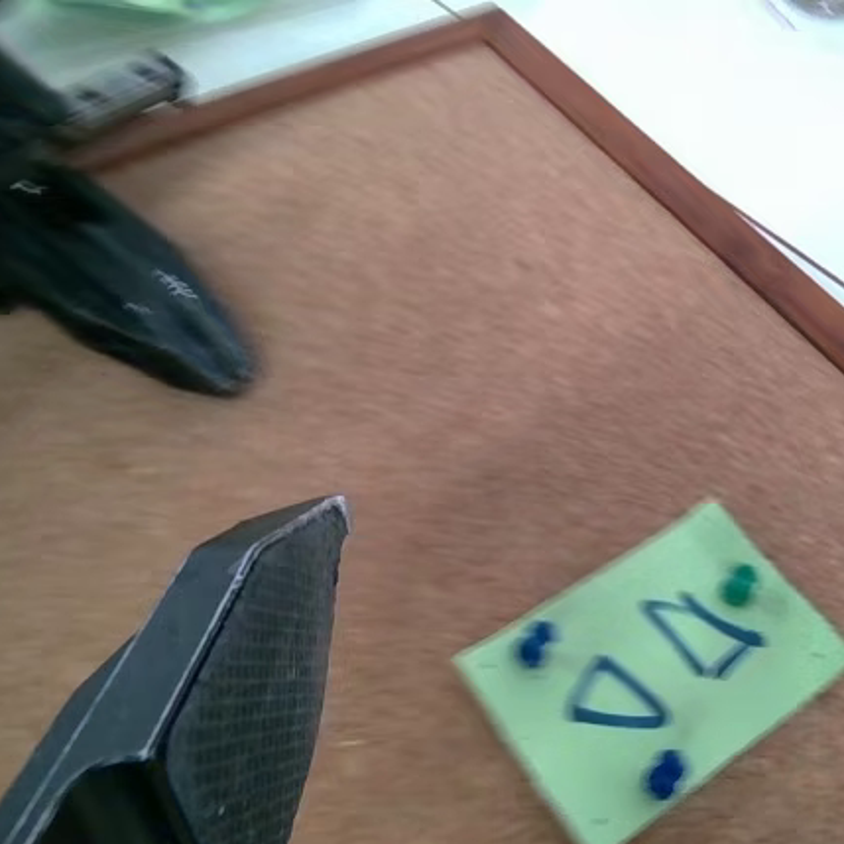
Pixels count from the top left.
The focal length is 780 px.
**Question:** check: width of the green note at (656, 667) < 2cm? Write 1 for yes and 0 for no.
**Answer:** 0

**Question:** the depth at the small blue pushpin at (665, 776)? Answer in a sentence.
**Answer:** Looking through the camera, the small blue pushpin at (665, 776) is about 16.6cm away.

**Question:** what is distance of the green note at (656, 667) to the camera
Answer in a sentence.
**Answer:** The depth of the green note at (656, 667) is 18.1cm.

